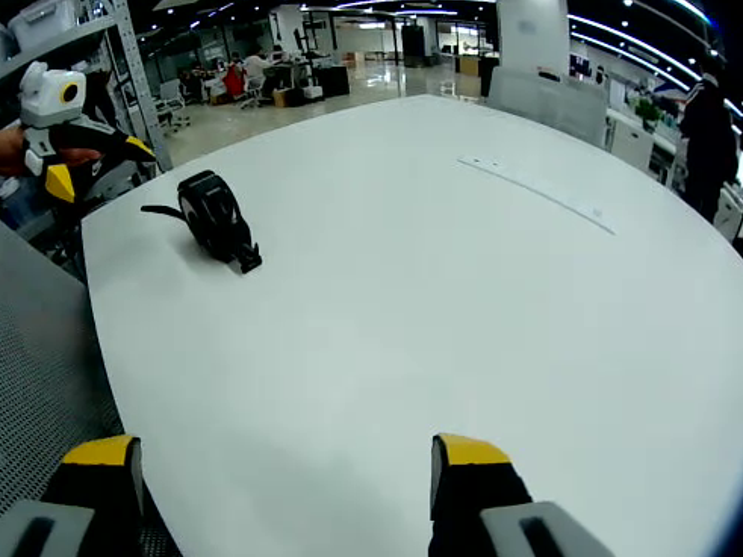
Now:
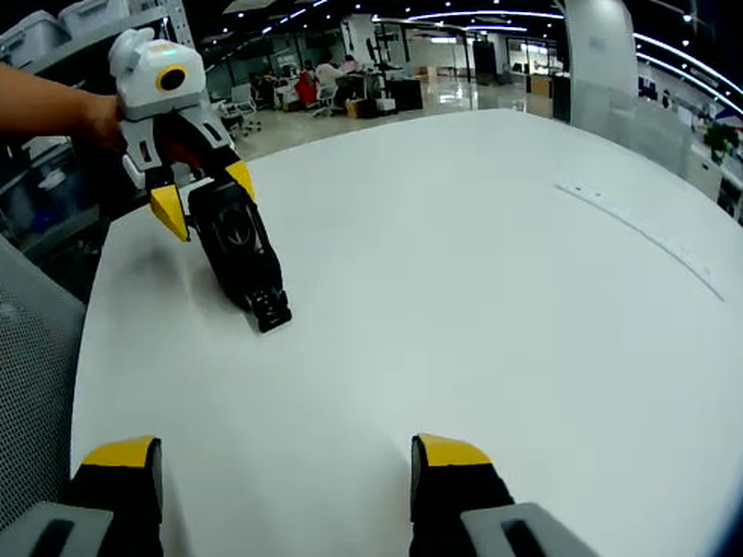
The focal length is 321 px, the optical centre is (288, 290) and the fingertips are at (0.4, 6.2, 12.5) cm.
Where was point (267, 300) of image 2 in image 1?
[244, 252]
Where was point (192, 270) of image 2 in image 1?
[178, 245]
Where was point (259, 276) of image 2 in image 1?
[236, 238]
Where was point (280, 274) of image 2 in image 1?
[249, 236]
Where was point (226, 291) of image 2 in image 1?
[212, 253]
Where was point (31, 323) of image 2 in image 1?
[47, 303]
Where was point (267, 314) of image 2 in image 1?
[246, 259]
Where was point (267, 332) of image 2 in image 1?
[247, 273]
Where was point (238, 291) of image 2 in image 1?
[223, 250]
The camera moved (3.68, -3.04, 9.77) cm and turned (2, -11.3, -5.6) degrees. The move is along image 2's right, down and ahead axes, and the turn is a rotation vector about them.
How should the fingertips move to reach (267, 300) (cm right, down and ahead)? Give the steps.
Match in image 1: (244, 252)
Lens distortion: small
With the camera's turn undone = (244, 252) rotated by (-2, 11.3, 5.6) degrees = (311, 263)
Parallax in x = 311 − 267 = 44 px
Pixels from centre = 311 − 288 = 23 px
Depth = (focal length × move right − pixels from centre × move ahead) ÷ parallax = (321 × 3.68 − 23 × 9.77) ÷ 44 = (1181.28 − 224.71) ÷ 44 = 956.57 ÷ 44 = 21.7 cm
Right of the camera = (x − centre x) × depth ÷ focal length = (267 − 288) × 21.7 ÷ 321 = -1.4 cm
Down from the camera = (y − centre y) × depth ÷ focal length = (300 − 290) × 21.7 ÷ 321 = 0.7 cm
From the fingertips = (right, down, depth) − fingertips = (-1.4, 0.7, 21.7) − (0.4, 6.2, 12.5) = (-1.8, -5.5, 9.2) cm
Between the fingers? no
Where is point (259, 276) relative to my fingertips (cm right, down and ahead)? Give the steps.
Match in image 1: (236, 238)
Lens distortion: small
With the camera's turn undone = (236, 238) rotated by (-2, 11.3, 5.6) degrees = (304, 248)
Parallax in x = 304 − 259 = 45 px
Pixels from centre = 304 − 288 = 16 px
Depth = (focal length × move right − pixels from centre × move ahead) ÷ parallax = (321 × 3.68 − 16 × 9.77) ÷ 45 = (1181.28 − 156.32) ÷ 45 = 1024.96 ÷ 45 = 22.8 cm
Right of the camera = (x − centre x) × depth ÷ focal length = (259 − 288) × 22.8 ÷ 321 = -2.1 cm
Down from the camera = (y − centre y) × depth ÷ focal length = (276 − 290) × 22.8 ÷ 321 = -1.0 cm
From the fingertips = (right, down, depth) − fingertips = (-2.1, -1.0, 22.8) − (0.4, 6.2, 12.5) = (-2.5, -7.2, 10.3) cm
Between the fingers? no
